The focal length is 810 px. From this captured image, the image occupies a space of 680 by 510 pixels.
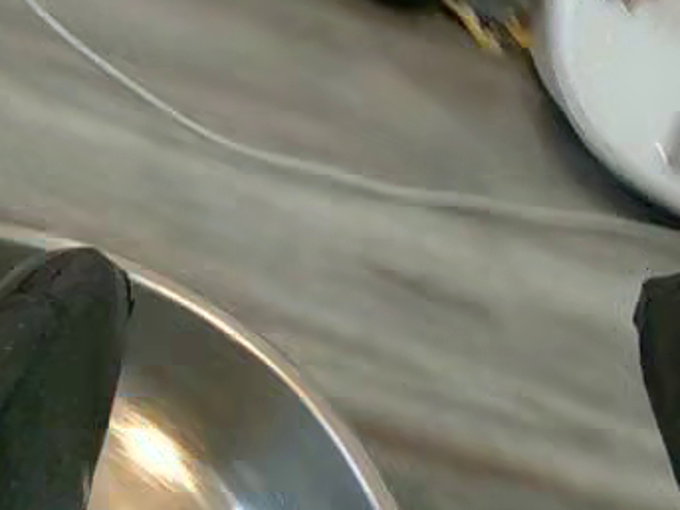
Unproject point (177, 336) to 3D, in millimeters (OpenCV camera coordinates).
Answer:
(-35, 17, 171)

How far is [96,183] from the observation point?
0.820ft

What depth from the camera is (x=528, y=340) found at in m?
0.28

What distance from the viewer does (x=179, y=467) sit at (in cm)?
16.4

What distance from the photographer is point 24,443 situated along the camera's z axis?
6.7cm

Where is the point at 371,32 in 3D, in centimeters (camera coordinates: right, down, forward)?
(1.9, -13.5, 48.8)

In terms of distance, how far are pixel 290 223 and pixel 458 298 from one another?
0.06 meters

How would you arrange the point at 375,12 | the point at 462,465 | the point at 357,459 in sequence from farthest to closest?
1. the point at 375,12
2. the point at 462,465
3. the point at 357,459

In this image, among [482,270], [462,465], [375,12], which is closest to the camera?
[462,465]

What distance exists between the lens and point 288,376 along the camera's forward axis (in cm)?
16.9

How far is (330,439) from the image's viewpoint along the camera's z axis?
162mm

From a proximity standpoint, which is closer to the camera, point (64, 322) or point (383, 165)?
point (64, 322)

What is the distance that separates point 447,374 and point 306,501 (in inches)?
3.63

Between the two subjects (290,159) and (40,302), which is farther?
(290,159)

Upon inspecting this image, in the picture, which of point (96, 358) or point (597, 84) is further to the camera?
point (597, 84)

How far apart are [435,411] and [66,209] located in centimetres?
12.2

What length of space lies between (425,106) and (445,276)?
0.524 feet

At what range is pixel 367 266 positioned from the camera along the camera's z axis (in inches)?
10.73

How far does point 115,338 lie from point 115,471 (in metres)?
0.07

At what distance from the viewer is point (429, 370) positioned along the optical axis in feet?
0.79

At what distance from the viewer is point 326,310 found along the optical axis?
0.24 meters

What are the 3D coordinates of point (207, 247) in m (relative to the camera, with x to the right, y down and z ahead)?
(-0.041, -0.003, 0.246)

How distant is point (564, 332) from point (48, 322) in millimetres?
240
